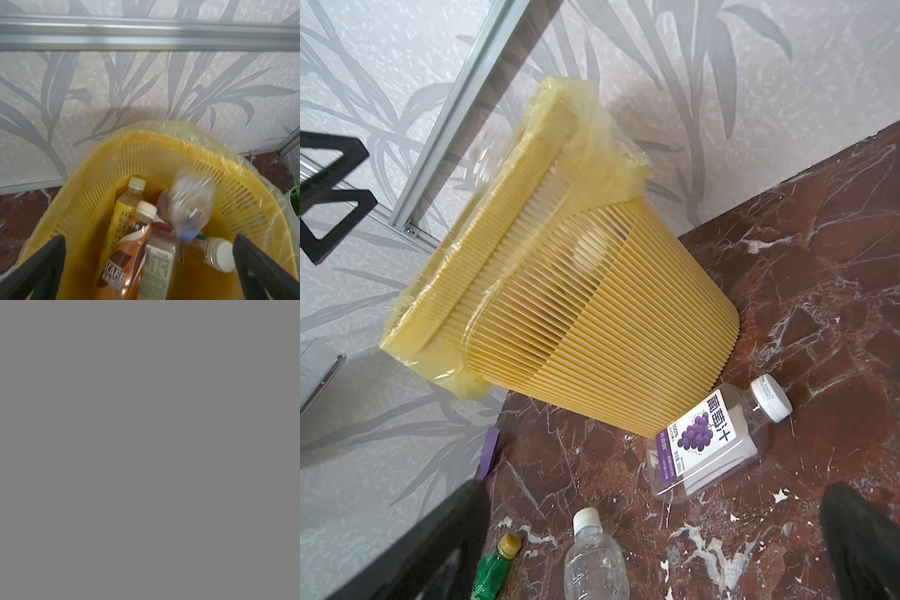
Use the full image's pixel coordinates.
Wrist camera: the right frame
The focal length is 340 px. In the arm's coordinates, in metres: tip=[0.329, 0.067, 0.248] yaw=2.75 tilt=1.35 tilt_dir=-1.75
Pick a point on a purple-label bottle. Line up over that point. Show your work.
Purple-label bottle: at (705, 441)
Going straight down, the gripper lands at: (894, 593)
Gap right in the picture ≈ -0.103 m
Gap up in the picture ≈ 0.114 m
Picture right, in the arm's axes = (cos(yaw), sin(yaw)) = (cos(2.75), sin(2.75)) = (-0.924, 0.382)
Picture up, in the arm's axes = (-sin(yaw), cos(yaw)) = (-0.382, -0.924)
Move = gap right × picture right + gap up × picture up = -0.103 × (-0.924, 0.382) + 0.114 × (-0.382, -0.924) = (0.052, -0.145) m
Goal = tip + move = (0.329, 0.067) + (0.052, -0.145) = (0.381, -0.078) m
Distance to move = √(0.052² + (-0.145)²) = 0.154 m
Already lined up (within 0.02 m)? 0.154 ≥ 0.02, so no
